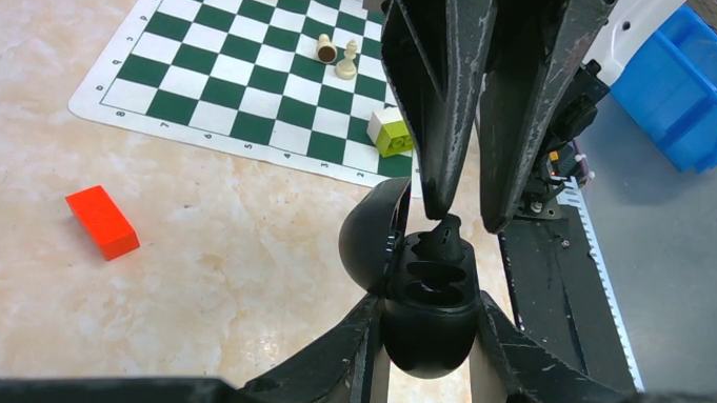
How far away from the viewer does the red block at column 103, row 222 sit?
33.3cm
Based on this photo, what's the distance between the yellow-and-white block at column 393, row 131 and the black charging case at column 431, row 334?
39.8cm
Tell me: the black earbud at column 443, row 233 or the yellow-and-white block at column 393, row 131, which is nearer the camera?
the black earbud
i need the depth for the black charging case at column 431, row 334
10.5cm
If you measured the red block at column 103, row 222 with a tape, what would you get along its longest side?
5.6cm
